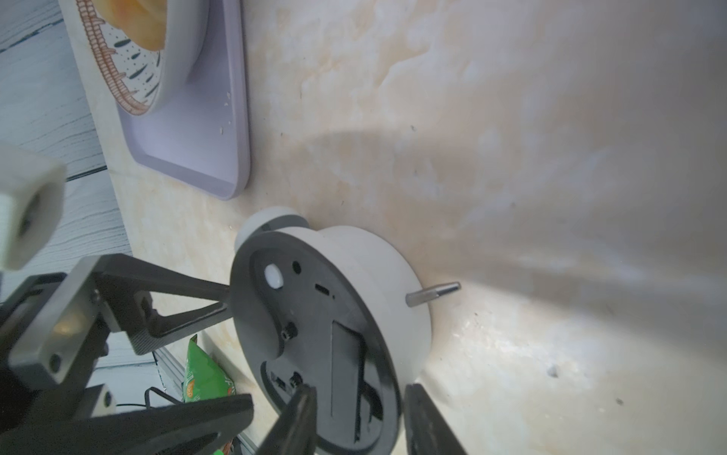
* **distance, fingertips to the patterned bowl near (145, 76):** 293 mm
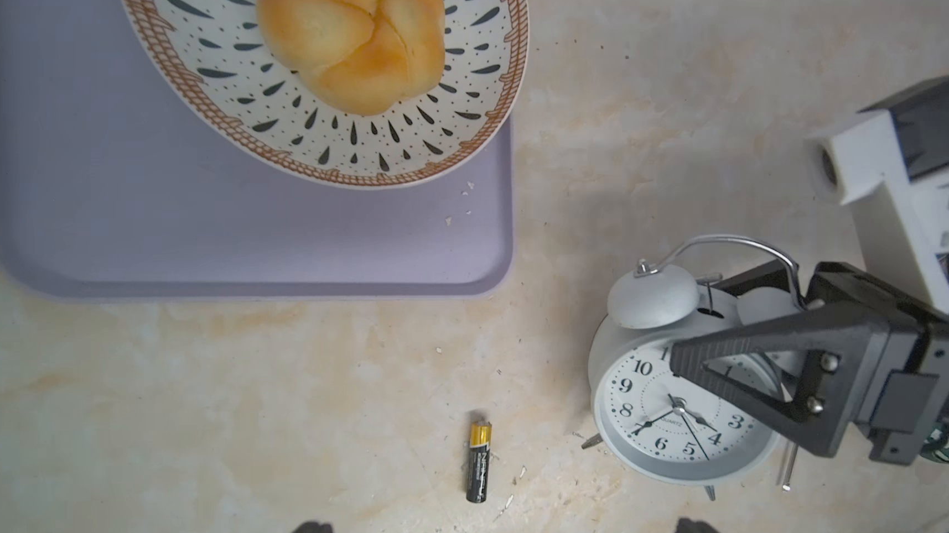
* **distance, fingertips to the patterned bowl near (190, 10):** 265 mm
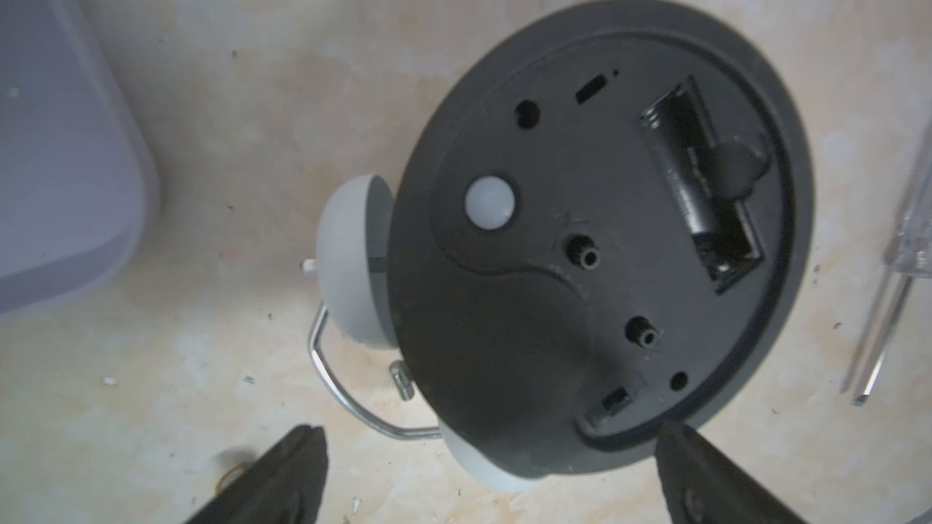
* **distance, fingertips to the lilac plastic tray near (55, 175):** 140 mm
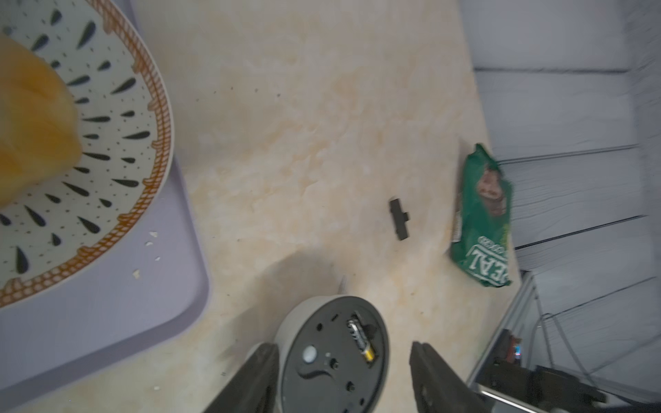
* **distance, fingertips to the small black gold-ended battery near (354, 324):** 131 mm
